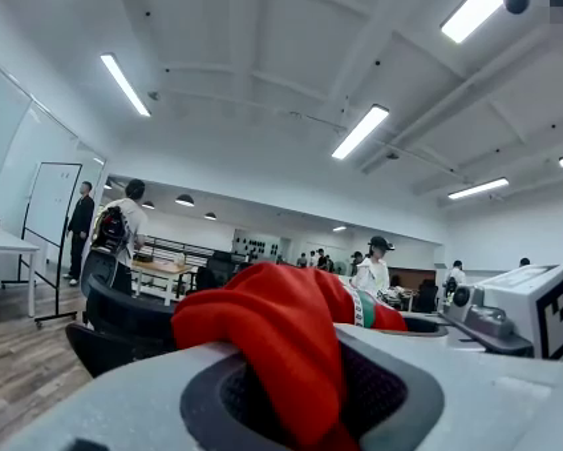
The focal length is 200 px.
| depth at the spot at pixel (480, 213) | 3.8m |
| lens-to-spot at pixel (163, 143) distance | 4.0m |
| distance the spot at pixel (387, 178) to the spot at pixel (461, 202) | 2.4m |
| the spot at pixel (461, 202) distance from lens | 4.3m |
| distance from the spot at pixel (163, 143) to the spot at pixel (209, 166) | 1.2m |
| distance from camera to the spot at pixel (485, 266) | 3.4m |
